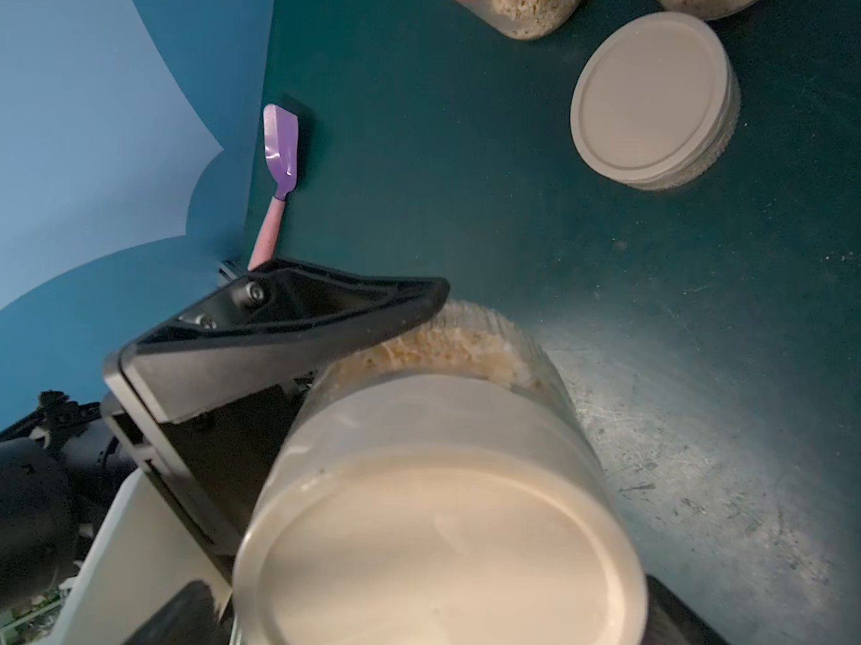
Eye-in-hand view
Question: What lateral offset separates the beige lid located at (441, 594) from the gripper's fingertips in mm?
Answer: 6 mm right.

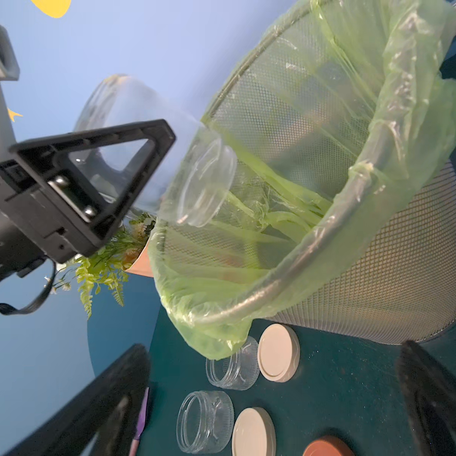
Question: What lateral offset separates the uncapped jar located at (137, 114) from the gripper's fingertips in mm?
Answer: 88 mm left.

